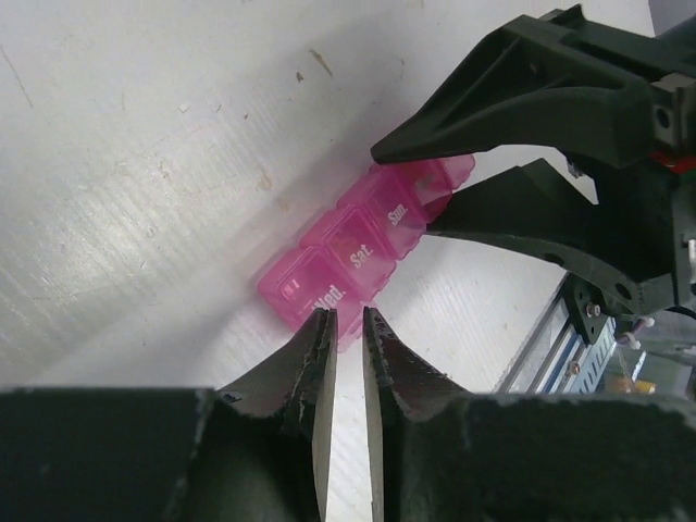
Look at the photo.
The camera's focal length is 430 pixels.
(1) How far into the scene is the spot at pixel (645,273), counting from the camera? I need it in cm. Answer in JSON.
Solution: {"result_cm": 15.1}
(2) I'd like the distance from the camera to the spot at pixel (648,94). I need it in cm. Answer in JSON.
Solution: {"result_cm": 11.2}
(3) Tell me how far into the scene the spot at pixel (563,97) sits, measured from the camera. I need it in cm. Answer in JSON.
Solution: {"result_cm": 12.6}
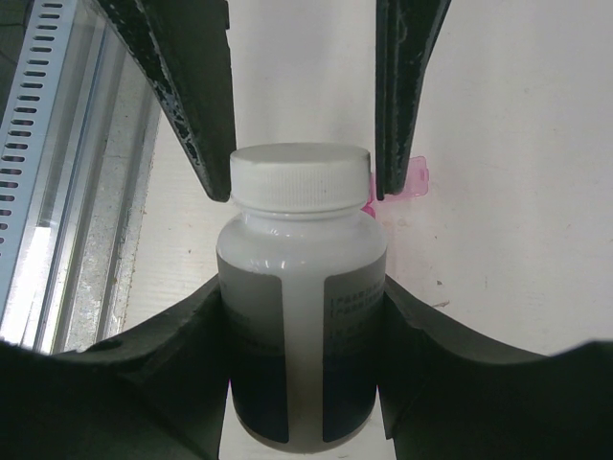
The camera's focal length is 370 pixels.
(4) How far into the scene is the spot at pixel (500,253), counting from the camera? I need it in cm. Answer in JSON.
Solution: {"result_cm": 28.8}
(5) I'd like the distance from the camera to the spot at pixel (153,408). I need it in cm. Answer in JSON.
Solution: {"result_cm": 6.5}
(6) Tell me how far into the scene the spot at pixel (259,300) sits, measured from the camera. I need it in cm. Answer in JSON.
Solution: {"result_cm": 9.6}
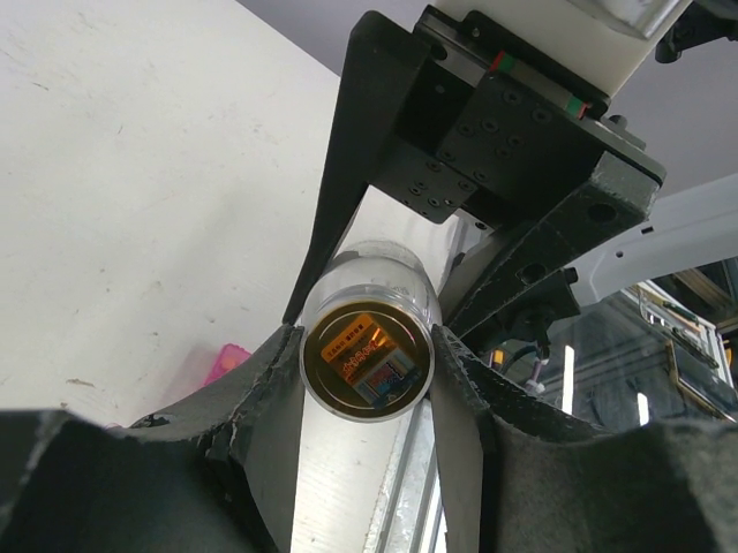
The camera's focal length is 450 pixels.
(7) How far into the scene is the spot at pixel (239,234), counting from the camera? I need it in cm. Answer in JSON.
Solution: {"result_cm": 41.0}
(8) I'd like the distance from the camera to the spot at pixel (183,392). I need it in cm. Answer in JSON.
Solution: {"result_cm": 32.5}
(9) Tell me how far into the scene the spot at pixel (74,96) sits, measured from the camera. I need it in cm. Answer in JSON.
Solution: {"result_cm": 39.1}
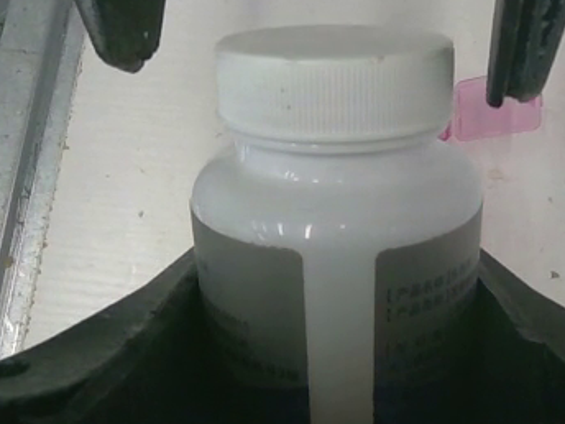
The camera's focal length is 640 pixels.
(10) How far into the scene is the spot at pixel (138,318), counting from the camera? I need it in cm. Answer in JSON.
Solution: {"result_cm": 9.9}
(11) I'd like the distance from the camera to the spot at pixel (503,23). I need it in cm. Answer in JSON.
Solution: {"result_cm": 8.5}
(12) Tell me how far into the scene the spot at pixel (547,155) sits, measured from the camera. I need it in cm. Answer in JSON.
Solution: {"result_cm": 29.4}
